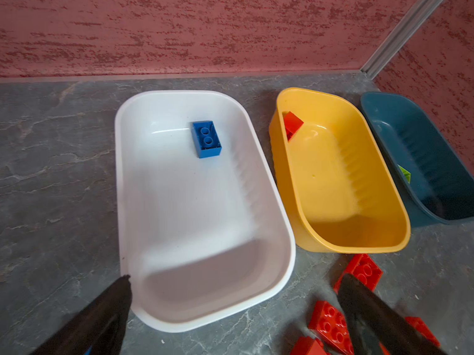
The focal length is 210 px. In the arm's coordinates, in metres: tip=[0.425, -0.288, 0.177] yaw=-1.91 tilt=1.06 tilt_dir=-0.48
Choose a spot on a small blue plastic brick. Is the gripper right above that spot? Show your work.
Small blue plastic brick: pixel (207, 144)
Going straight down, the gripper lands at: (195, 303)
Error right in the image ≈ -0.003 m
Error up in the image ≈ 0.181 m
Image right, in the arm's axes = (cos(yaw), sin(yaw)) = (cos(-1.91), sin(-1.91)) = (-0.333, -0.943)
Image up, in the arm's axes = (-sin(yaw), cos(yaw)) = (0.943, -0.333)
Move = error right · image right + error up · image up = -0.003 · (-0.333, -0.943) + 0.181 · (0.943, -0.333) = (0.172, -0.057) m
Goal = tip + move = (0.425, -0.288) + (0.172, -0.057) = (0.597, -0.345) m
Distance to move = √(0.172² + (-0.057)²) = 0.181 m
Lined up (within 0.02 m)? 0.181 ≥ 0.02, so no
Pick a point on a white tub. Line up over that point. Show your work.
White tub: pixel (207, 246)
Going straight down, the gripper lands at: (195, 303)
Error right in the image ≈ 0.008 m
Error up in the image ≈ 0.055 m
Image right, in the arm's axes = (cos(yaw), sin(yaw)) = (cos(-1.91), sin(-1.91)) = (-0.333, -0.943)
Image up, in the arm's axes = (-sin(yaw), cos(yaw)) = (0.943, -0.333)
Move = error right · image right + error up · image up = 0.008 · (-0.333, -0.943) + 0.055 · (0.943, -0.333) = (0.049, -0.026) m
Goal = tip + move = (0.425, -0.288) + (0.049, -0.026) = (0.474, -0.314) m
Distance to move = √(0.049² + (-0.026)²) = 0.055 m
Lined up already (within 0.02 m)? 0.055 ≥ 0.02, so no
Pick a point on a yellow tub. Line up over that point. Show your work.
Yellow tub: pixel (340, 197)
Going straight down, the gripper lands at: (195, 303)
Error right in the image ≈ 0.222 m
Error up in the image ≈ 0.140 m
Image right, in the arm's axes = (cos(yaw), sin(yaw)) = (cos(-1.91), sin(-1.91)) = (-0.333, -0.943)
Image up, in the arm's axes = (-sin(yaw), cos(yaw)) = (0.943, -0.333)
Move = error right · image right + error up · image up = 0.222 · (-0.333, -0.943) + 0.140 · (0.943, -0.333) = (0.058, -0.256) m
Goal = tip + move = (0.425, -0.288) + (0.058, -0.256) = (0.483, -0.544) m
Distance to move = √(0.058² + (-0.256)²) = 0.262 m
Lined up already (within 0.02 m)? 0.262 ≥ 0.02, so no
